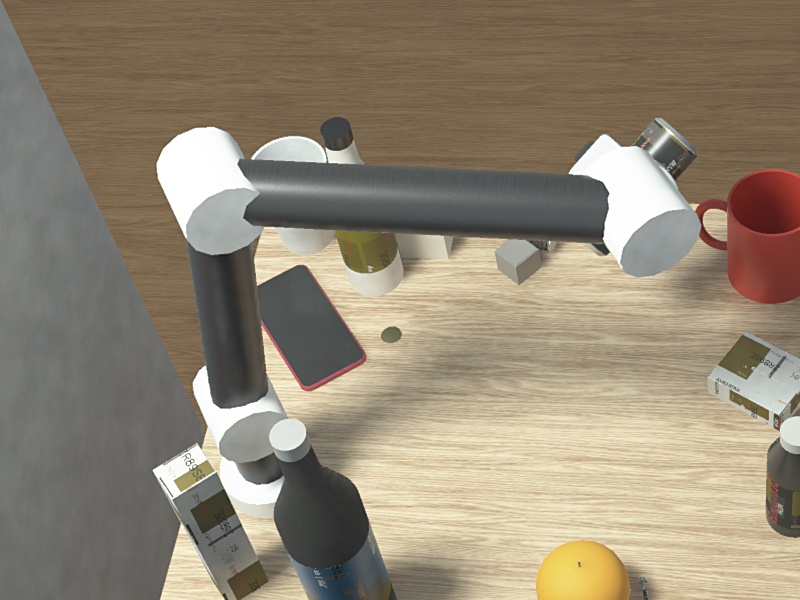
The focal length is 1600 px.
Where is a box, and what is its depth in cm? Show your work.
Location: (758, 380)
Opposite edges: (743, 411), (777, 347)
Size in the image = sqrt((777 - 743)^2 + (411 - 347)^2) = 72 px
Actual size ≈ 7.3 cm
Distance from the camera = focal length * actual size / size in the image = 1600 * 7.3 / 72 = 162.2 cm
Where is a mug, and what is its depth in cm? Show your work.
Location: (756, 253)
Opposite edges: (747, 175), (747, 298)
Size in the image = 298 - 175 = 123 px
Actual size ≈ 12.7 cm
Distance from the camera = focal length * actual size / size in the image = 1600 * 12.7 / 123 = 165.2 cm
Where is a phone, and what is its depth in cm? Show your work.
Location: (307, 328)
Opposite edges: (275, 346), (335, 309)
Size in the image = sqrt((335 - 275)^2 + (346 - 309)^2) = 70 px
Actual size ≈ 7.6 cm
Distance from the camera = focal length * actual size / size in the image = 1600 * 7.6 / 70 = 173.7 cm
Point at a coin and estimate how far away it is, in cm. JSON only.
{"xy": [391, 335], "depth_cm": 169.3}
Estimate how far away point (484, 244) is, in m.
1.751
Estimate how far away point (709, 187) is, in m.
2.955
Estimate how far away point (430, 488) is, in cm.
157.1
